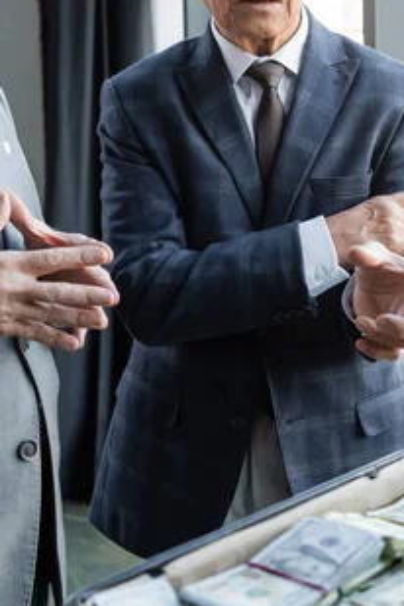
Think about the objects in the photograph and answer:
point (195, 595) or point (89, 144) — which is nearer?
point (195, 595)

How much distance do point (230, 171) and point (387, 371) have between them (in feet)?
1.23

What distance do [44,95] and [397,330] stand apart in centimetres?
314

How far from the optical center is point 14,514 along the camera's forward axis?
144cm

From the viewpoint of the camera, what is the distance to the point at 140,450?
158cm

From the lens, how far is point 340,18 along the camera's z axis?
8.41 ft

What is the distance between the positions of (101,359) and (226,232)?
233 cm

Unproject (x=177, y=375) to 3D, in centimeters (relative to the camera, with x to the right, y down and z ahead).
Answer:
(-4, 11, 155)

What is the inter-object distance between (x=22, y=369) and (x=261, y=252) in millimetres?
371

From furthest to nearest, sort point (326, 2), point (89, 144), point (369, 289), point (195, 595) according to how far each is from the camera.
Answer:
1. point (89, 144)
2. point (326, 2)
3. point (369, 289)
4. point (195, 595)

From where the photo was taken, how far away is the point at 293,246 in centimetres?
138

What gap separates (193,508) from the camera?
152cm

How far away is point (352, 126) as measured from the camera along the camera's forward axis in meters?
1.51

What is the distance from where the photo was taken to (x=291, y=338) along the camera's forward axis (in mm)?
1504

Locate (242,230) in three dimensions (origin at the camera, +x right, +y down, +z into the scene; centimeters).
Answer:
(6, -10, 151)

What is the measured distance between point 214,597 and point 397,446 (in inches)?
30.3

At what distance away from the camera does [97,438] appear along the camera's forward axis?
3.85m

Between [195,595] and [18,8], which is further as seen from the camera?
[18,8]

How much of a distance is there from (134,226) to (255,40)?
335 millimetres

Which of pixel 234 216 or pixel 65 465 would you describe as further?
pixel 65 465

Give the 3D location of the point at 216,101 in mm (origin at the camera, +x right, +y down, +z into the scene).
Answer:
(22, -297, 1536)

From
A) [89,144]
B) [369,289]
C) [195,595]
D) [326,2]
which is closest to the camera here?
[195,595]

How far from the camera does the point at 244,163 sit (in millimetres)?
1510
